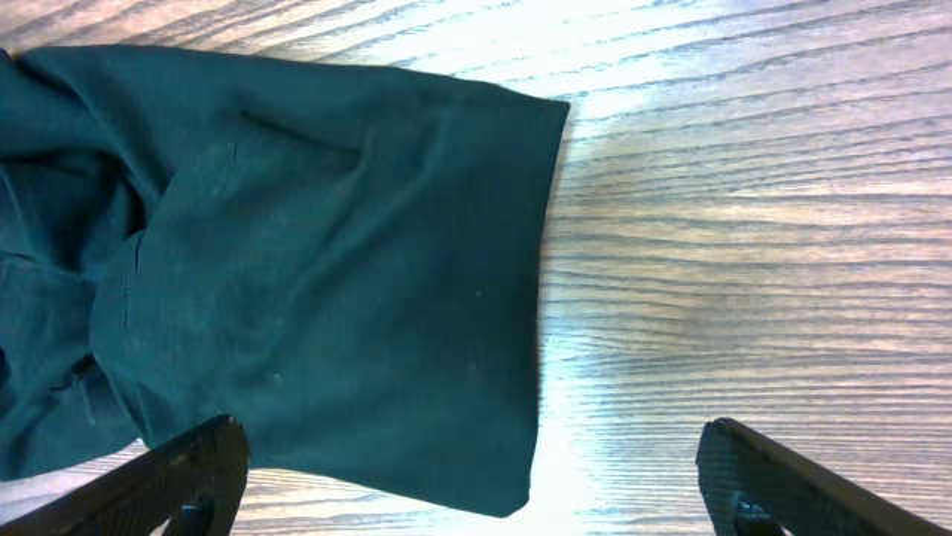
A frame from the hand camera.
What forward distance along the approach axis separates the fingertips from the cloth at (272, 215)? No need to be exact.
0.14 m
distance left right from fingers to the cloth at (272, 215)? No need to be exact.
Left 0.09 m
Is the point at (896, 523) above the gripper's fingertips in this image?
No
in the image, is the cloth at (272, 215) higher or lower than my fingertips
Higher
